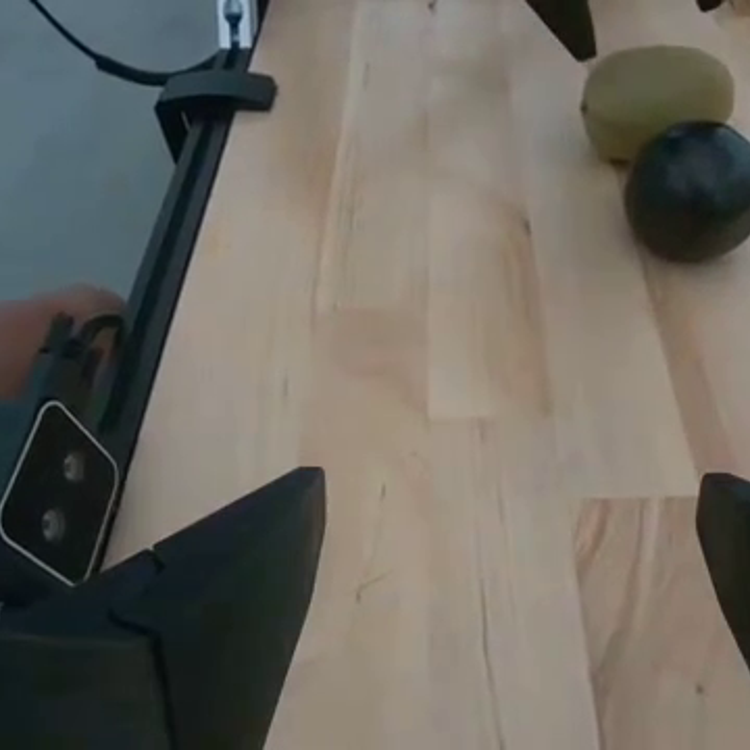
What is the depth gap between the gripper fingertips and the small fruit at [659, 86], along the approach direction only?
1) 49.0 centimeters
2) 23.7 centimeters
3) 101.1 centimeters
-> 2
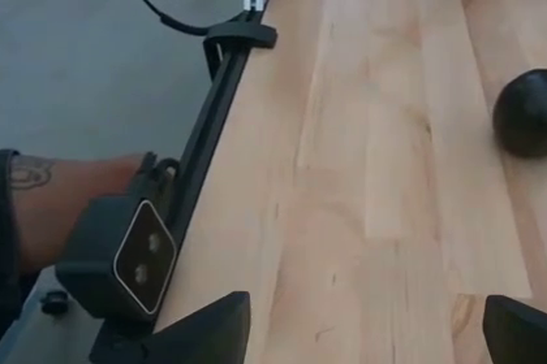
What is the depth gap between the gripper fingertips and the blackish fruit at [542, 105], along the approach direction only?
1) 3.5 centimeters
2) 10.3 centimeters
3) 17.9 centimeters
4) 6.0 centimeters
-> 3
